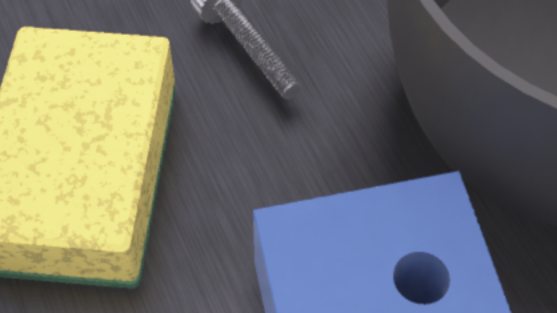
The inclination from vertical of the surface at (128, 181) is 89 deg.
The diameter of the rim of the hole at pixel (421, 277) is 20 millimetres.
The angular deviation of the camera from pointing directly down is 31 deg.
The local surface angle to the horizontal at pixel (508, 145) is 85 deg.
